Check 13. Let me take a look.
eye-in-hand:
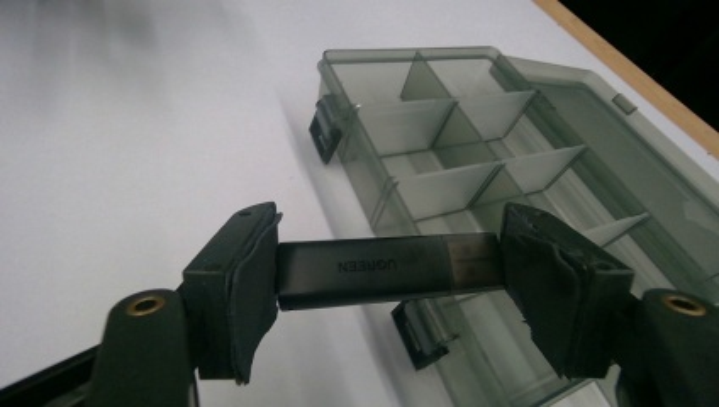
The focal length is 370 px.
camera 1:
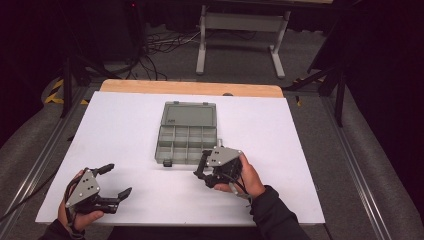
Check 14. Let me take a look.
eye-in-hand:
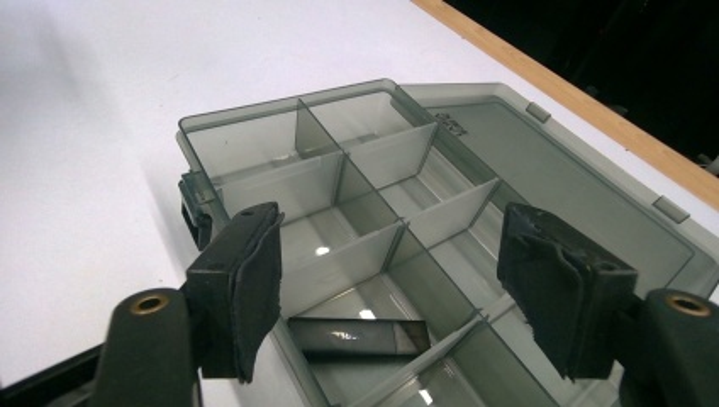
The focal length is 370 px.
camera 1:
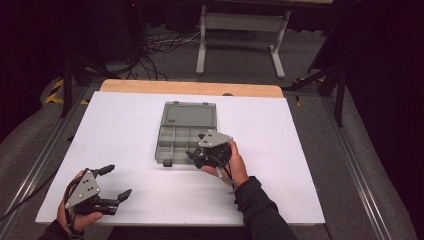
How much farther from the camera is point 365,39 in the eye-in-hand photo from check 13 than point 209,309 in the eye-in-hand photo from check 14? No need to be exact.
24 cm

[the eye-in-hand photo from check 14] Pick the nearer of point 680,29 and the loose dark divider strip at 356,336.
the loose dark divider strip at 356,336

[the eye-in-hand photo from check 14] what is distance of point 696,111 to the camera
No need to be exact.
135 cm

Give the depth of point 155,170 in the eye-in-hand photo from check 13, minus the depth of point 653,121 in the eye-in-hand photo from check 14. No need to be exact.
-129 cm

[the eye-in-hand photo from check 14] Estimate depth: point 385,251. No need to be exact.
17 cm

